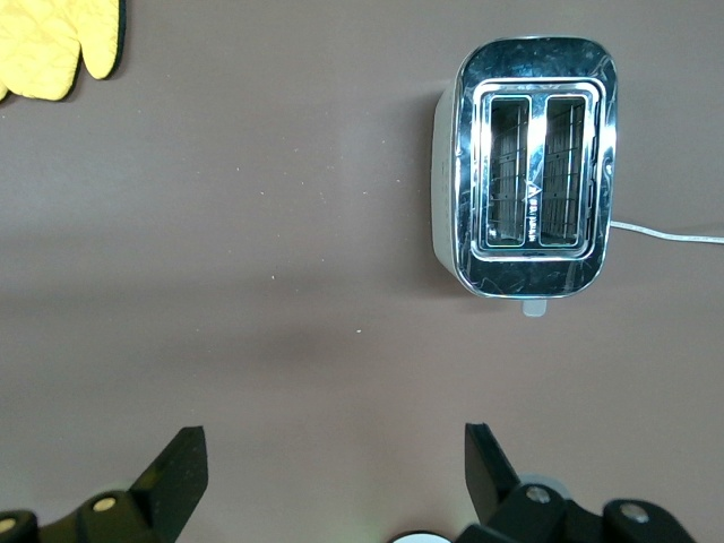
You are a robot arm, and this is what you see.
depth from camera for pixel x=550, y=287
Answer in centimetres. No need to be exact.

43 centimetres.

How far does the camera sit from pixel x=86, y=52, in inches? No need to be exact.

22 inches.

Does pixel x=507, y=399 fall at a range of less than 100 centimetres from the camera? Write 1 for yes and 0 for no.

1

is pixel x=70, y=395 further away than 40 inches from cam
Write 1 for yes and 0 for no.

0

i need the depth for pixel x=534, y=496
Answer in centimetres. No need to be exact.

10 centimetres.

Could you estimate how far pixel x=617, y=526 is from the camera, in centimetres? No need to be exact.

9 centimetres.

